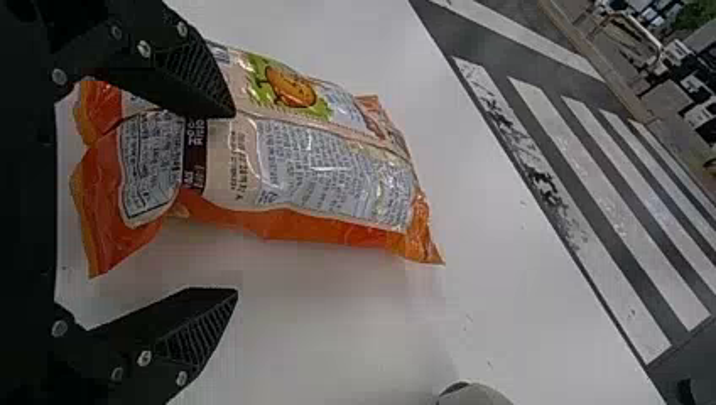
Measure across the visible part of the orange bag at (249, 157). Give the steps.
Physical size ~ 19.5 cm
Endpoints: (80, 164), (406, 151)
Apparent size = sqrt((406 - 80)**2 + (164 - 151)**2) = 326 px
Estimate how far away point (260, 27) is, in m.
0.376
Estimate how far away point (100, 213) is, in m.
0.169
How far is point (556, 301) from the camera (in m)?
0.367
